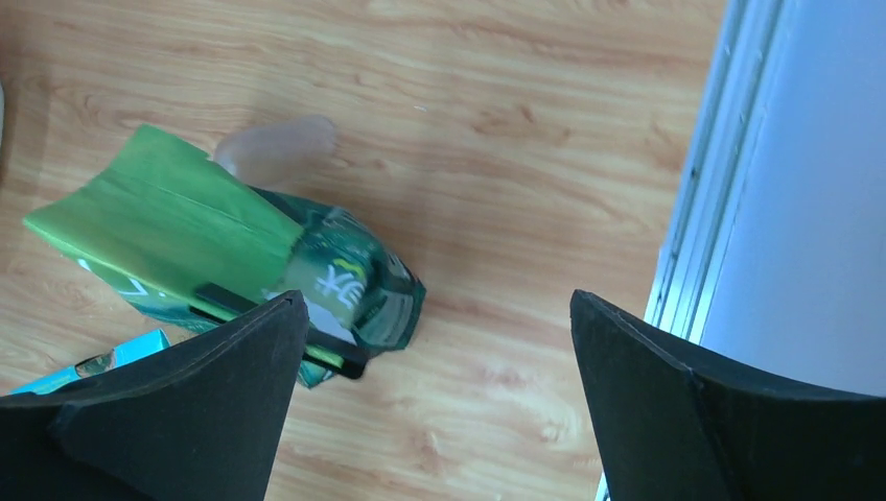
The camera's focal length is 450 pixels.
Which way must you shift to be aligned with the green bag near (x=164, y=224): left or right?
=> Left!
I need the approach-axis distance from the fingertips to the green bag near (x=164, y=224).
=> 95 mm more.
